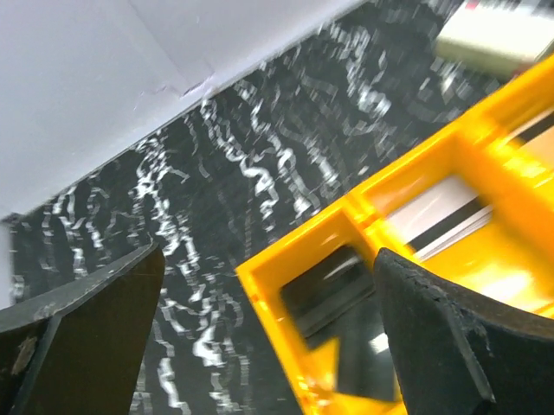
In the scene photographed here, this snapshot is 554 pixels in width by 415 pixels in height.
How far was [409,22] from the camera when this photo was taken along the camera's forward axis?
50.8 centimetres

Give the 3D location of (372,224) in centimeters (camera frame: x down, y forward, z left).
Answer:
(1.4, 31.0, -7.9)

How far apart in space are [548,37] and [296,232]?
0.33 metres

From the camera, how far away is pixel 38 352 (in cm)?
7.1

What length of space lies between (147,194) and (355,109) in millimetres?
304

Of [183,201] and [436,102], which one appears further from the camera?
[183,201]

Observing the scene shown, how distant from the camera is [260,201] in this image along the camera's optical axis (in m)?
0.46

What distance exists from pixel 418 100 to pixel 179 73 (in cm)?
33.9

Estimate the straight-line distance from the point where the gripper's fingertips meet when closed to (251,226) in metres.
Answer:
0.29

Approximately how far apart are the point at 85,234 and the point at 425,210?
45.3 centimetres

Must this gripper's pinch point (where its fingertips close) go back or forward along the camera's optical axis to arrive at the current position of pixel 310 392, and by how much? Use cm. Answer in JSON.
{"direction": "forward", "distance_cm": 12.5}

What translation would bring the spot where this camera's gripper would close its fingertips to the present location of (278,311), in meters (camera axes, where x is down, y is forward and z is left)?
(0.075, 0.188, -0.006)

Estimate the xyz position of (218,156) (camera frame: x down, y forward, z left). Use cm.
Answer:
(-7.0, 51.2, 8.0)

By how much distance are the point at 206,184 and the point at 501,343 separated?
45.2 cm

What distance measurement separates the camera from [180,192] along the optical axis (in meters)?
0.51

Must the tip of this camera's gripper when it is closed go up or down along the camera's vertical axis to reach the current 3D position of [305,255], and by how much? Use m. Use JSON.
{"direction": "down", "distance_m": 0.026}

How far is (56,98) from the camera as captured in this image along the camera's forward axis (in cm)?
50.5

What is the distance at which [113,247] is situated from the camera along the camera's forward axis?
1.640 ft

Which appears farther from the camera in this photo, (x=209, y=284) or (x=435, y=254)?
(x=209, y=284)

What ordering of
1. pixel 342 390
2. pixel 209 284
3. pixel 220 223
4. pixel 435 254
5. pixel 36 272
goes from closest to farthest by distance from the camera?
1. pixel 342 390
2. pixel 435 254
3. pixel 209 284
4. pixel 220 223
5. pixel 36 272

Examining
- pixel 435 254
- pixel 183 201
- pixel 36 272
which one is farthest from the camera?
pixel 36 272

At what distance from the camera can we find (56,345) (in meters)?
0.08

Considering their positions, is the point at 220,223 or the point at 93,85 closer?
the point at 220,223

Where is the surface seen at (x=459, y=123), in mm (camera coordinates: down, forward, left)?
(-73, 327, -158)

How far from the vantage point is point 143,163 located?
0.56 metres

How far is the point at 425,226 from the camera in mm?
365

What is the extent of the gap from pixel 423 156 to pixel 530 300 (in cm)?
14.9
